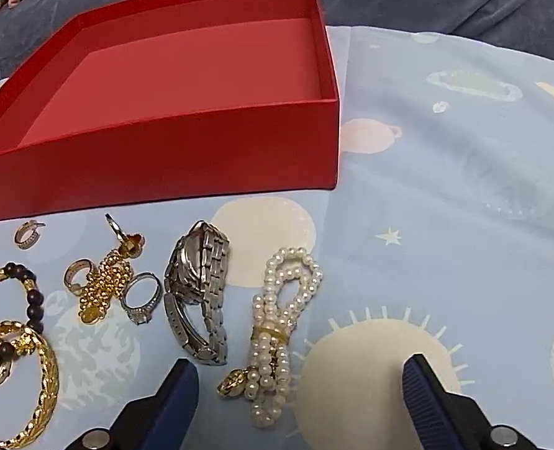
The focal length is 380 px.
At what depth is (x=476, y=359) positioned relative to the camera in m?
0.123

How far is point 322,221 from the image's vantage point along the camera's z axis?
17.1cm

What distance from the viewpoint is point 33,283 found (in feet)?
0.536

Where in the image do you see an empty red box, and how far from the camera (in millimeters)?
(174,162), 170 millimeters

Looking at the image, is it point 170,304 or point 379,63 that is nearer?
point 170,304

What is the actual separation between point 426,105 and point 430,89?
22 millimetres

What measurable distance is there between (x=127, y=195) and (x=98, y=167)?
0.023m

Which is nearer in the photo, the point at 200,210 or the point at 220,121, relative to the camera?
the point at 220,121

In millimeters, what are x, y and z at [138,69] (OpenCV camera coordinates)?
(-119, -135, 296)

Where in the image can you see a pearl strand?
(279,329)

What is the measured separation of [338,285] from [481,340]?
0.062 metres

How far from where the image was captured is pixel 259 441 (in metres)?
0.114

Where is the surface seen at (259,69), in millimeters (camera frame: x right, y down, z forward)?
(-14, -116, 268)

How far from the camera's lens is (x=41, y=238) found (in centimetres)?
18.5

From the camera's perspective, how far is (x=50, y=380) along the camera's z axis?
128 millimetres

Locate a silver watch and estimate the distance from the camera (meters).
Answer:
(199,285), 0.145 meters

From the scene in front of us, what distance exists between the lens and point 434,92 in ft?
0.734

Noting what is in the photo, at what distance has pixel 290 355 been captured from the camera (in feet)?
0.438

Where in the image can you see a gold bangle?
(40, 385)

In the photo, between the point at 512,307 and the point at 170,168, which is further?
the point at 170,168
